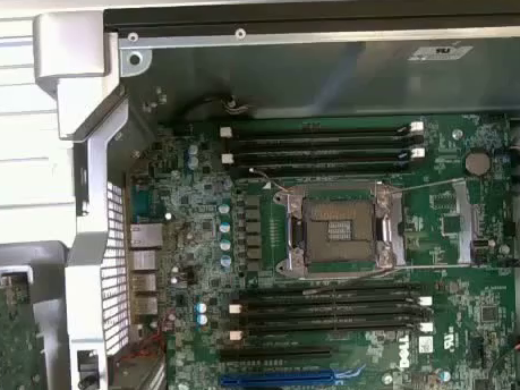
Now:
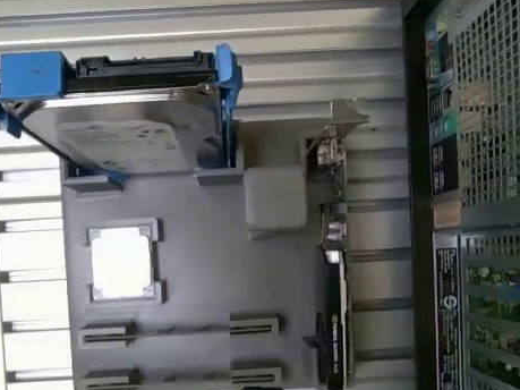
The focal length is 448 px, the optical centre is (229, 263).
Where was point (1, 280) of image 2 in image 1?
out of view
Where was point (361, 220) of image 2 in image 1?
hidden
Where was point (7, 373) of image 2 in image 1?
out of view
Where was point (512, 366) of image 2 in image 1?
out of view
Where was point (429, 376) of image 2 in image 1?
out of view
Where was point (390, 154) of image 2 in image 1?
hidden
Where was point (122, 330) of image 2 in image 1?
out of view
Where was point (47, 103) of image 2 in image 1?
out of view
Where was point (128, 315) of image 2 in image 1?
out of view
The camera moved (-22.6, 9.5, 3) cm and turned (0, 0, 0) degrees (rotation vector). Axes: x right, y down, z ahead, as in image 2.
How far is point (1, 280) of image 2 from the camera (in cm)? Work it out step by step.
In image 1: out of view, so can't triangulate
Depth by eye ≈ 35.4 cm
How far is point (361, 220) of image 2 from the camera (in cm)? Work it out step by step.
In image 1: hidden, so can't triangulate
Depth by eye ≈ 35.0 cm
